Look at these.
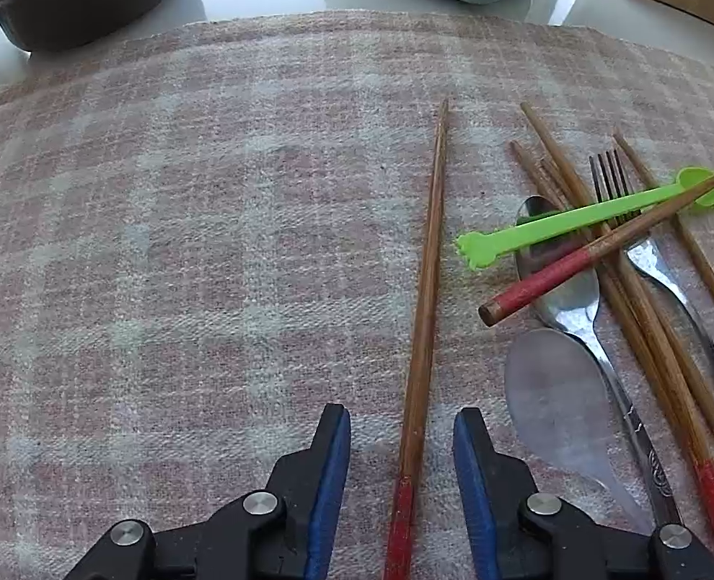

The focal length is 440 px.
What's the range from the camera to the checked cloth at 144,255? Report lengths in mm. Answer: 151 millimeters
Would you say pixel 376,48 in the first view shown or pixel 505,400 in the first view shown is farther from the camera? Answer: Pixel 376,48 in the first view shown
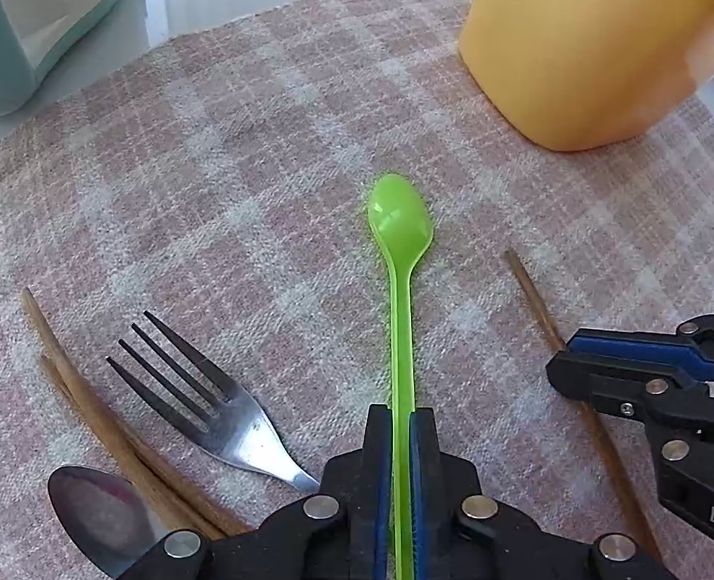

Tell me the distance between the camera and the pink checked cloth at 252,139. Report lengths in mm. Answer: 168 millimeters
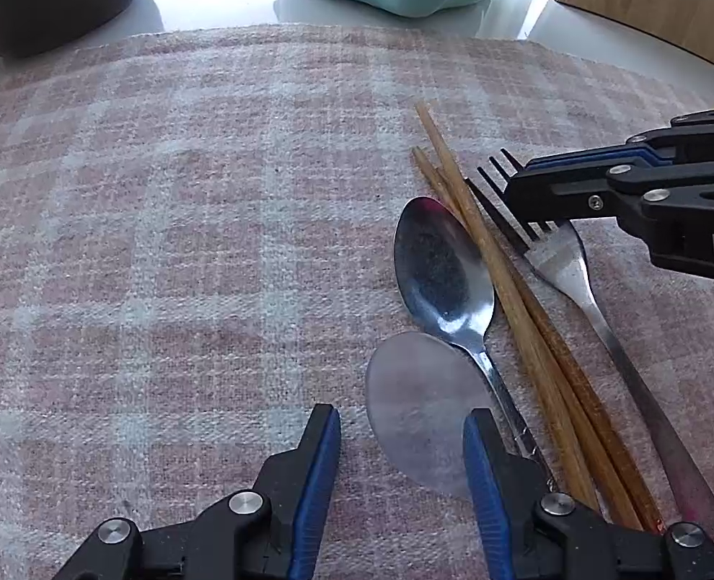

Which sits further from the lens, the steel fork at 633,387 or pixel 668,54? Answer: Pixel 668,54
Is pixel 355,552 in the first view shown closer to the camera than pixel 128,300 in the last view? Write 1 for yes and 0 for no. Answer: 1
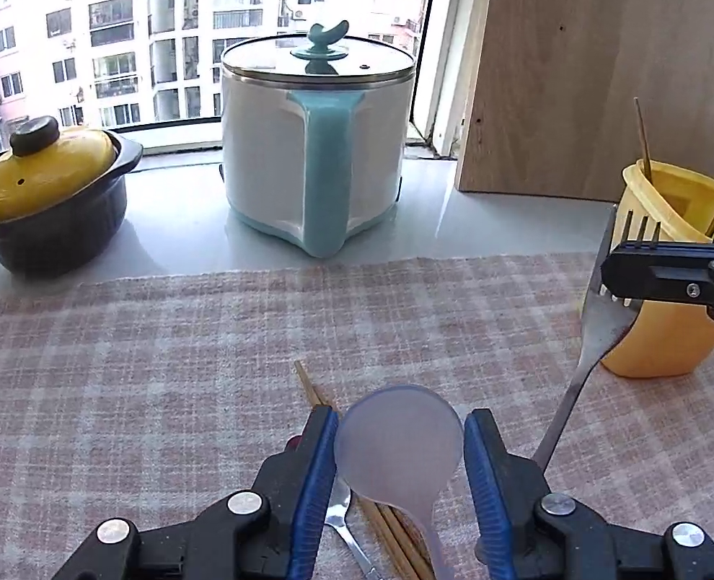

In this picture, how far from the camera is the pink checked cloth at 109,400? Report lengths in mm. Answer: 253 millimeters
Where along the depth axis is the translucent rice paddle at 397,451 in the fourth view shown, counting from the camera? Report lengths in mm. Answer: 119 millimeters
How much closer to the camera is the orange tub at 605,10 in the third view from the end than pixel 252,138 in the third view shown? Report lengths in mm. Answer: 63 millimeters
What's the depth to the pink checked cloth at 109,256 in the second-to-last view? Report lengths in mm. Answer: 144 millimeters
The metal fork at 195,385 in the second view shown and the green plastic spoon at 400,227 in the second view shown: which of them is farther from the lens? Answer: The green plastic spoon
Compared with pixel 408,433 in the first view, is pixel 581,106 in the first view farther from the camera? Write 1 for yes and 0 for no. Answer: 1
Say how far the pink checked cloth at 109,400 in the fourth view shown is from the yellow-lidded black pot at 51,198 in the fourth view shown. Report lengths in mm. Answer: 167 millimeters
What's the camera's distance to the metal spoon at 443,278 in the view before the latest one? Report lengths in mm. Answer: 145 millimeters
